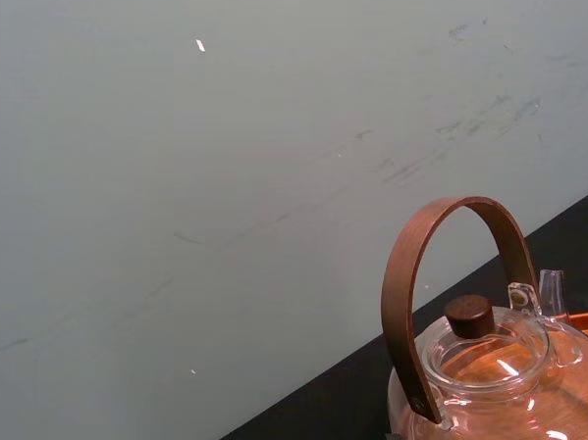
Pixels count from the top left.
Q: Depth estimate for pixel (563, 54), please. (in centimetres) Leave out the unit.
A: 45.3
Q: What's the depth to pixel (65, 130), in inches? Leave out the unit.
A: 13.7
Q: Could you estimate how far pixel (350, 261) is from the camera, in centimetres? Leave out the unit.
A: 43.0
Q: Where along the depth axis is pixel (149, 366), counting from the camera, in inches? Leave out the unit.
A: 15.9
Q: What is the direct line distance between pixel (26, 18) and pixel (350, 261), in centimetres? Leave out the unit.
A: 37.2
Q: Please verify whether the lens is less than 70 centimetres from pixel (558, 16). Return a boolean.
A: True
